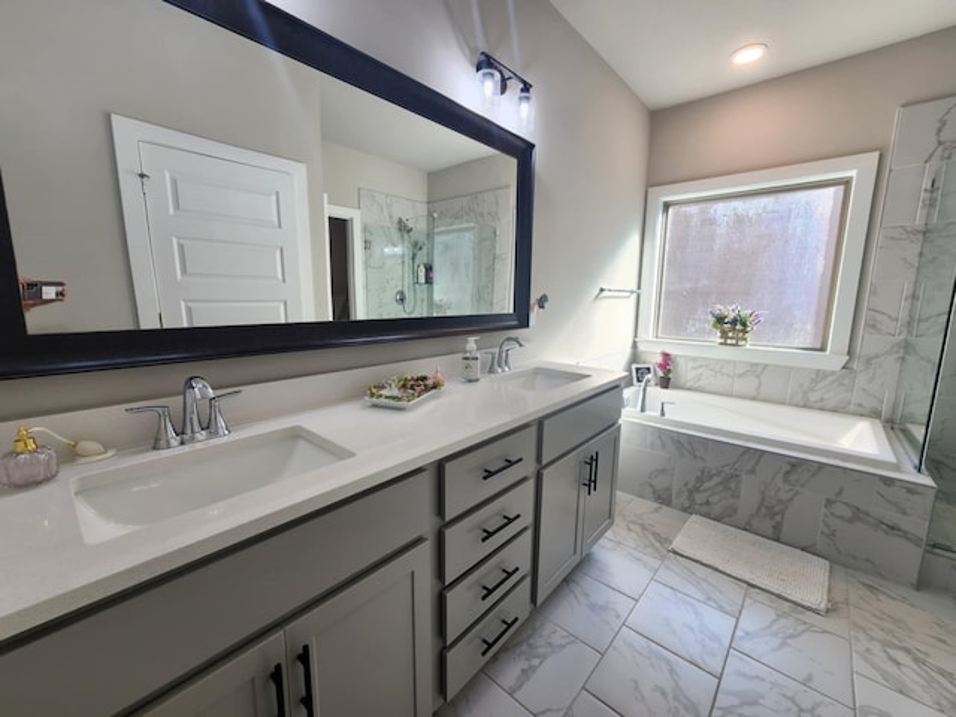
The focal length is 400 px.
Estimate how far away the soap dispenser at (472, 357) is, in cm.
160.3
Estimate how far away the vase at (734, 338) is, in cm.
276.9
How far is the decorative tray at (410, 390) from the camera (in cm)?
131.0
